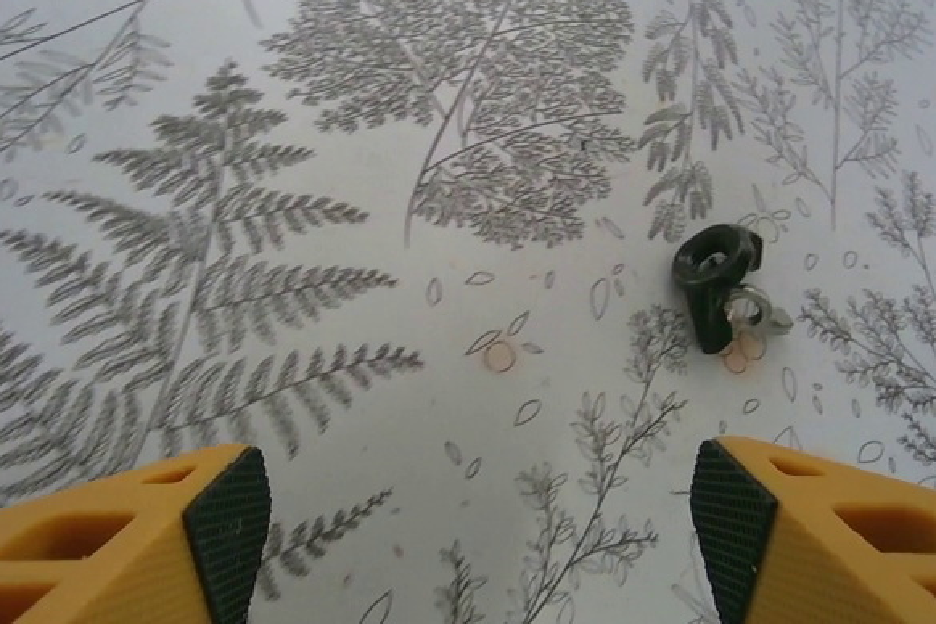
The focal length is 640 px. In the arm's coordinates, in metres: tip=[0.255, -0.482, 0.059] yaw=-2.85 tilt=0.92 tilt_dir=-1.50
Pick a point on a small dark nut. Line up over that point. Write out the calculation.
Small dark nut: at (716, 267)
Going straight down, the gripper lands at: (423, 495)
Offset right in the picture ≈ 0.070 m
Offset up in the picture ≈ 0.052 m
Picture right, in the arm's axes = (cos(yaw), sin(yaw)) = (cos(-2.85), sin(-2.85)) = (-0.958, -0.287)
Picture up, in the arm's axes = (-sin(yaw), cos(yaw)) = (0.287, -0.958)
Move = offset right · picture right + offset up · picture up = 0.070 · (-0.958, -0.287) + 0.052 · (0.287, -0.958) = (-0.052, -0.070) m
Target = tip + move = (0.255, -0.482) + (-0.052, -0.070) = (0.203, -0.552) m
Length of the move = √((-0.052)² + (-0.070)²) = 0.087 m
Lined up before moving (within 0.02 m)? 0.087 ≥ 0.02, so no
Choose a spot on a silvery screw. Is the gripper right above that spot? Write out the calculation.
Silvery screw: at (748, 311)
Going straight down, the gripper lands at: (423, 495)
Offset right in the picture ≈ 0.085 m
Offset up in the picture ≈ 0.046 m
Picture right, in the arm's axes = (cos(yaw), sin(yaw)) = (cos(-2.85), sin(-2.85)) = (-0.958, -0.287)
Picture up, in the arm's axes = (-sin(yaw), cos(yaw)) = (0.287, -0.958)
Move = offset right · picture right + offset up · picture up = 0.085 · (-0.958, -0.287) + 0.046 · (0.287, -0.958) = (-0.068, -0.068) m
Target = tip + move = (0.255, -0.482) + (-0.068, -0.068) = (0.187, -0.550) m
Length of the move = √((-0.068)² + (-0.068)²) = 0.096 m
Lined up (within 0.02 m)? 0.096 ≥ 0.02, so no
